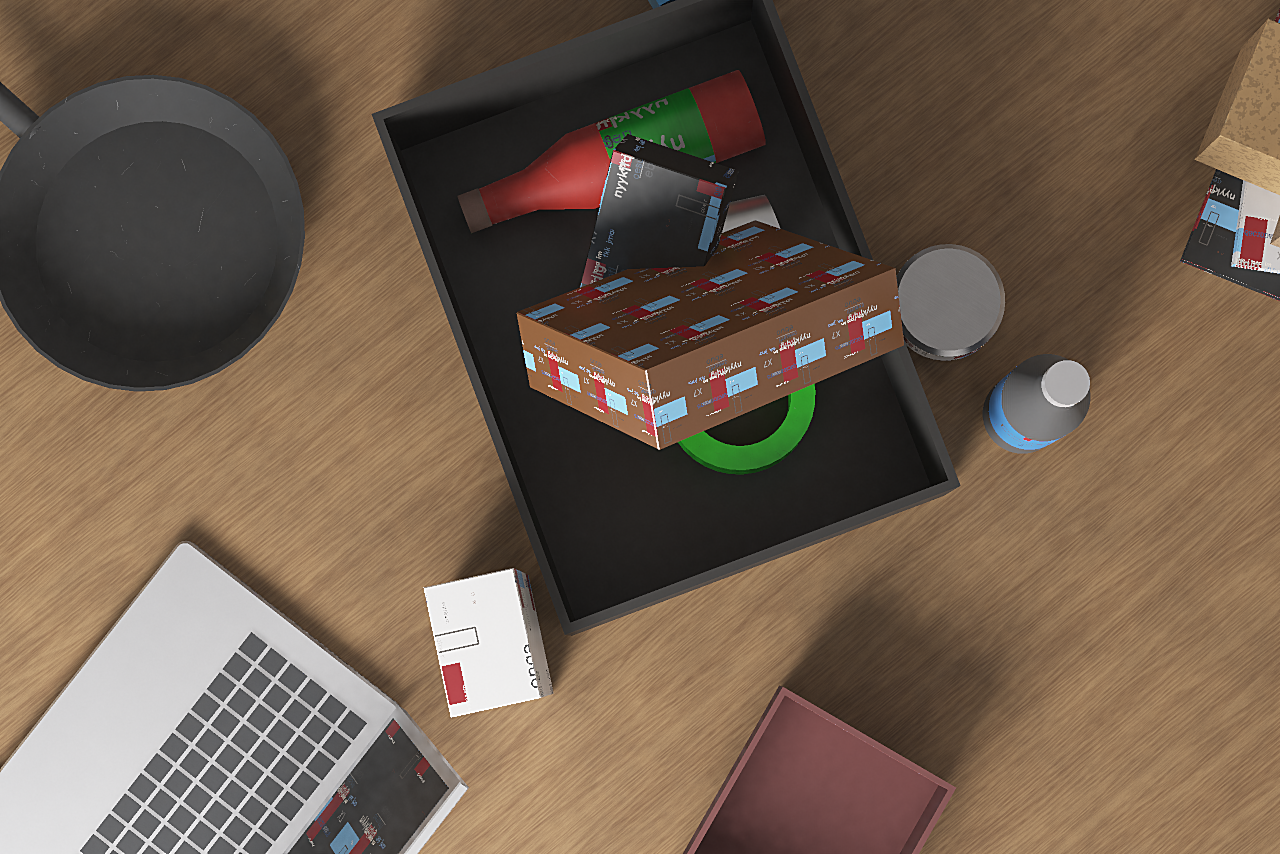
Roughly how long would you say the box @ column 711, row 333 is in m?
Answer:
0.25 meters
